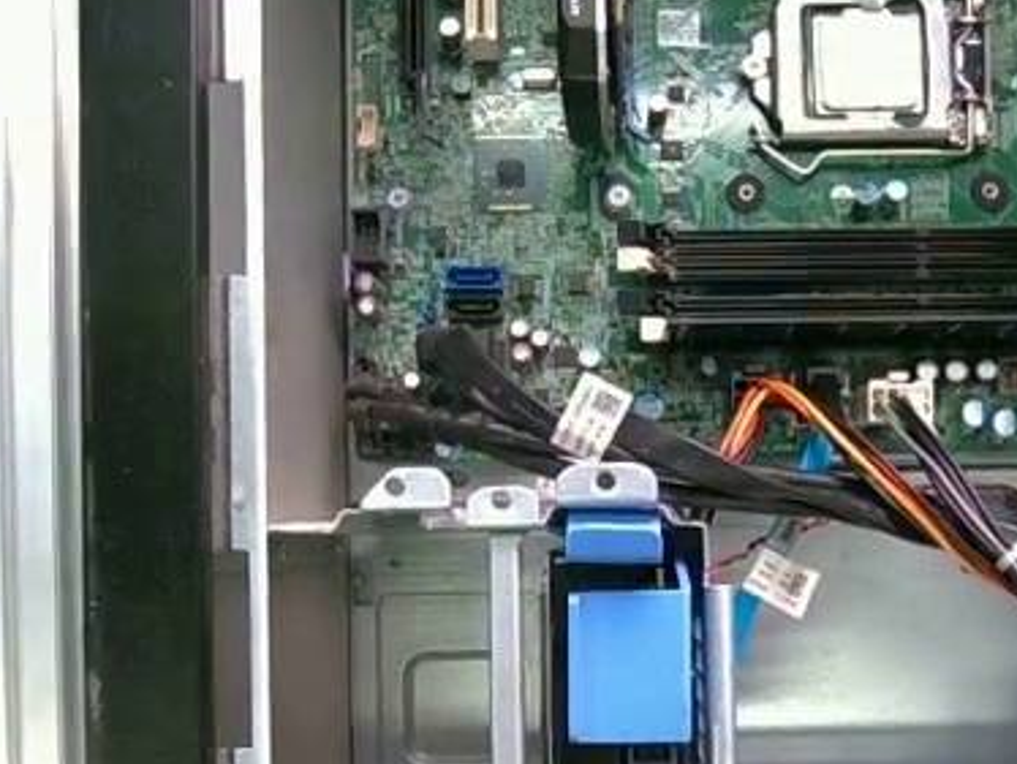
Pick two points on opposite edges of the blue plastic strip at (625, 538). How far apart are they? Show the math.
Real size ≈ 1.6 cm
Endpoints: (564, 538), (662, 538)
Size in the image = 662 - 564 = 98 px
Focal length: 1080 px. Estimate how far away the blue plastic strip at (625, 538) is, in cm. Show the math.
Distance from the camera = focal length · real size / size in the image = 1080 · 1.6 / 98 = 17.6 cm
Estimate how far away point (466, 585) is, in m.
0.338
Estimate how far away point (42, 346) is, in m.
0.339
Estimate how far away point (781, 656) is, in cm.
34.4
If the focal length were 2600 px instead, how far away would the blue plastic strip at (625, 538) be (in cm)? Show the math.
Distance from the camera = focal length · real size / size in the image = 2600 · 1.6 / 98 = 42.4 cm
